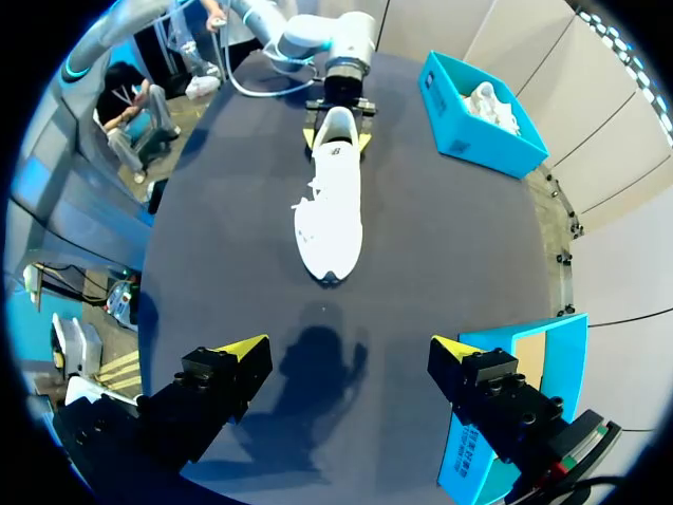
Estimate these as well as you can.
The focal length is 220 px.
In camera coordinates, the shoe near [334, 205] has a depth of 30.8 cm.
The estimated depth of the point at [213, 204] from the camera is 38.9 cm.
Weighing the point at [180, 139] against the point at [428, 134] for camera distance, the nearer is the point at [428, 134].
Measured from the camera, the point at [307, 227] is 31.6 cm away.
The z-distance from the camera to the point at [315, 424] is 29.1 cm.
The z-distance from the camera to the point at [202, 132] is 44.5 cm.
